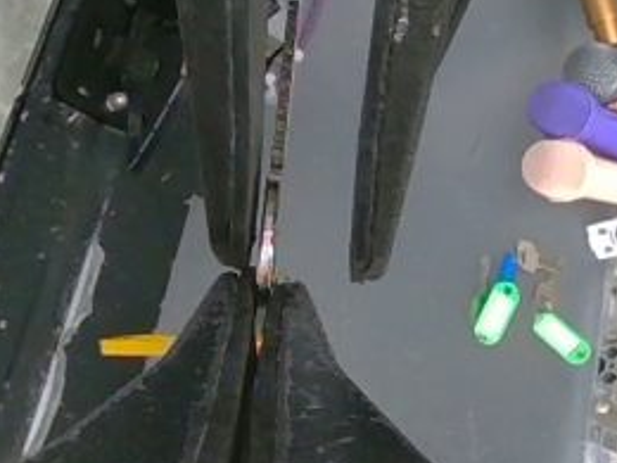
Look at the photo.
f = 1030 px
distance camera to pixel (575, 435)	80.3 centimeters
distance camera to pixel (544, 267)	81.2 centimeters
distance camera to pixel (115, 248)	58.8 centimeters
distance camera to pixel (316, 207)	68.0 centimeters
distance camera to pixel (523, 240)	80.1 centimeters
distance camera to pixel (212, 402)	9.7 centimeters
